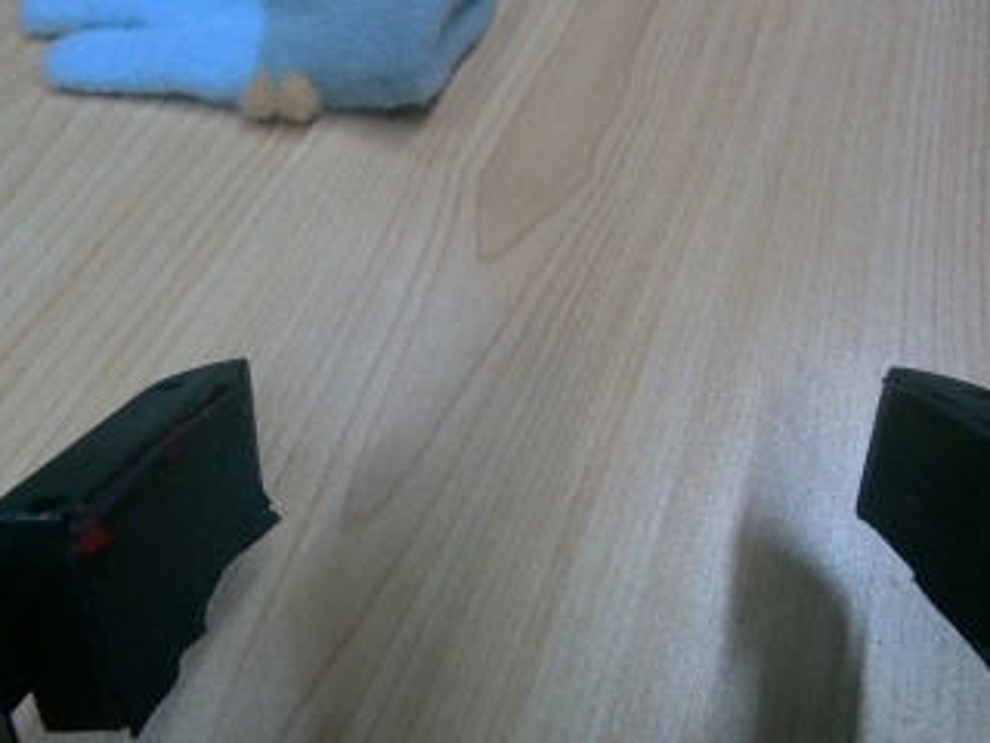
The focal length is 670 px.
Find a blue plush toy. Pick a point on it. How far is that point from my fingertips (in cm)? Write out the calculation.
Where the fingertips would meet: at (555, 416), depth ≈ 11.4 cm
Blue plush toy: at (283, 57), depth ≈ 15.5 cm
Forward = object depth - fingertip depth = 15.5 - 11.4 = 4.1 cm
Right of the fingertips ≈ -6.0 cm
Down from the fingertips ≈ -8.1 cm
Straight-line distance = sqrt(forward^2 + right^2 + down^2) = sqrt(4.1^2 + (-6.0)^2 + (-8.1)^2) = 10.9 cm
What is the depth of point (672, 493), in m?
0.111
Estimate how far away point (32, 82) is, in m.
0.173
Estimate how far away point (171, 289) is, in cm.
13.6
